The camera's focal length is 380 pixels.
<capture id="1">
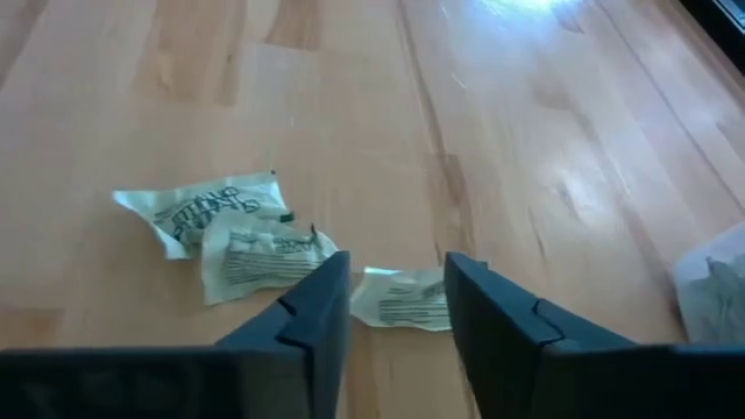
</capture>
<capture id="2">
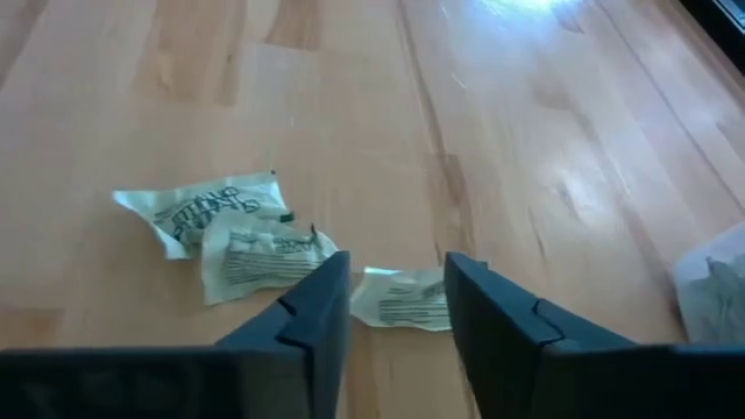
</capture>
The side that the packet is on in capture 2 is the left.
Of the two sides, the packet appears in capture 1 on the left.
